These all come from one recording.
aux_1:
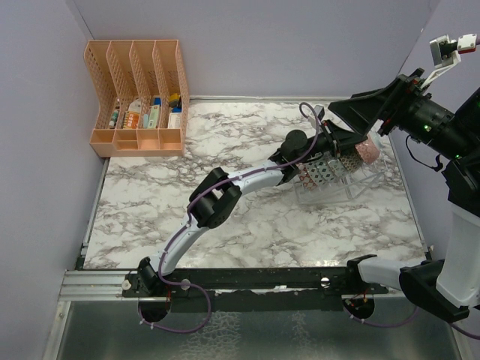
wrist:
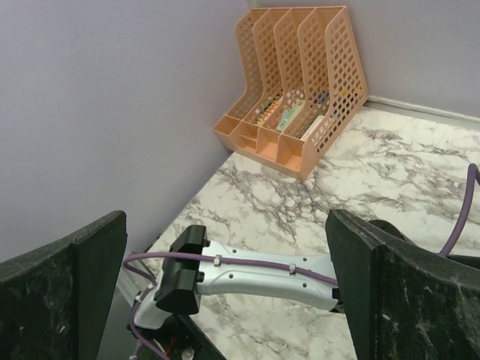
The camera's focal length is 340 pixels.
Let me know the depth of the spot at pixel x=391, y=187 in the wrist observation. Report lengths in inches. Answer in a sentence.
The camera is 29.1 inches from the spot at pixel x=391, y=187 in the wrist observation.
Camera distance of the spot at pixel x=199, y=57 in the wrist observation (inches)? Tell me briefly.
Roughly 36.2 inches.
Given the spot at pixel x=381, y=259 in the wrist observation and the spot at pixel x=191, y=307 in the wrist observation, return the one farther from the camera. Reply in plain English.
The spot at pixel x=191, y=307 in the wrist observation, by depth.
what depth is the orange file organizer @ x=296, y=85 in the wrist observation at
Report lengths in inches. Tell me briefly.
37.6 inches.
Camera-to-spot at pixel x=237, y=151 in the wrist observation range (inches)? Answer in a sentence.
I'd say 40.8 inches.
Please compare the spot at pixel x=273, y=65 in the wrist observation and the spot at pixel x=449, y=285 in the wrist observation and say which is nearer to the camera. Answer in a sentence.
It's the spot at pixel x=449, y=285 in the wrist observation.
